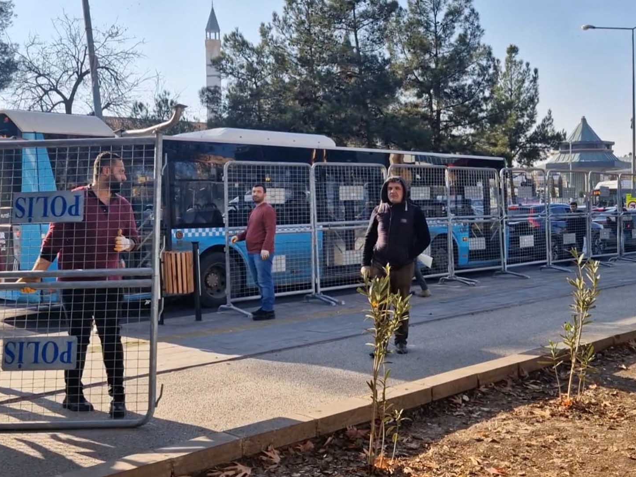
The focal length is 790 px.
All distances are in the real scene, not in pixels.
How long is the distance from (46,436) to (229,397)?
148cm

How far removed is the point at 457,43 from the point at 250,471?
3372cm

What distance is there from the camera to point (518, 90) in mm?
42040

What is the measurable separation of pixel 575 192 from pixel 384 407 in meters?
13.8

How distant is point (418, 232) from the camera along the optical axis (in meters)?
7.80

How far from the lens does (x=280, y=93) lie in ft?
107

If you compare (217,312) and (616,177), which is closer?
(217,312)

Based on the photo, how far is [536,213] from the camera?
1676 cm

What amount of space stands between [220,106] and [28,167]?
27849 mm

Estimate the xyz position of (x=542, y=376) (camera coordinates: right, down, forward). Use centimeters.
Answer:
(204, 125, 714)

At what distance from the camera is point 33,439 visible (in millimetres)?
5305

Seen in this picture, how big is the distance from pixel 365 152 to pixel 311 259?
3955 mm

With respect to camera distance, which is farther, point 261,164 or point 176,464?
point 261,164

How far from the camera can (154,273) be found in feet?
17.8

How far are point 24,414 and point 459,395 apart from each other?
3.36 meters

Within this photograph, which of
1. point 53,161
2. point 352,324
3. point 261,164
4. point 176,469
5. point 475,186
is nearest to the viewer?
point 176,469

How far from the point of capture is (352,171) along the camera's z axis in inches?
533

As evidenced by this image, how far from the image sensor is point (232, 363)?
7.81 meters

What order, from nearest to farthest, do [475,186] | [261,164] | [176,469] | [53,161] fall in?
[176,469]
[53,161]
[261,164]
[475,186]

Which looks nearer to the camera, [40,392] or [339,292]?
[40,392]

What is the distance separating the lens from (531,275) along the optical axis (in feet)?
53.7

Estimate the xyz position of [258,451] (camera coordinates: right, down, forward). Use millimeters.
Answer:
(-378, 1347, 5037)

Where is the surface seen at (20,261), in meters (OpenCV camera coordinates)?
(-2.35, 0.18, 6.34)
